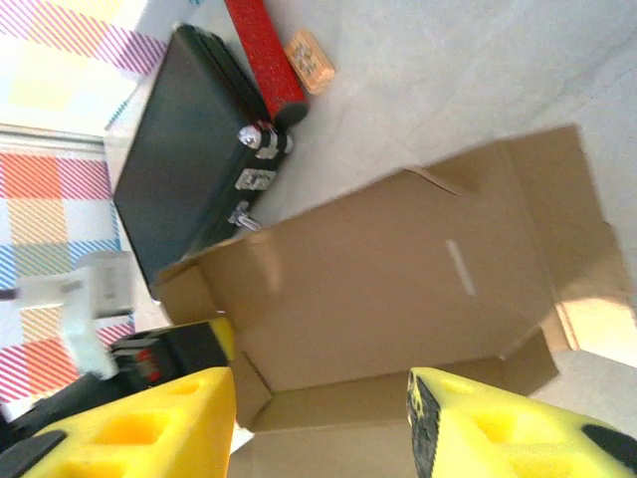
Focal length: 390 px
- In the left-right direction, how far is the small wooden block at (313, 67) from the fingers? (in cm) Return JSON. Positive means right.
- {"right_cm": -0.4}
- Along the tool's up/down axis, how far is the small wooden block at (313, 67) from the gripper's pointing line? (in cm) Return JSON. Positive means down.
- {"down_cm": -5.7}
- How much further along its pointing direction must the tool tip go to reach the level of the small wooden block at (313, 67)? (in cm) Return JSON.
- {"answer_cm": 33.7}
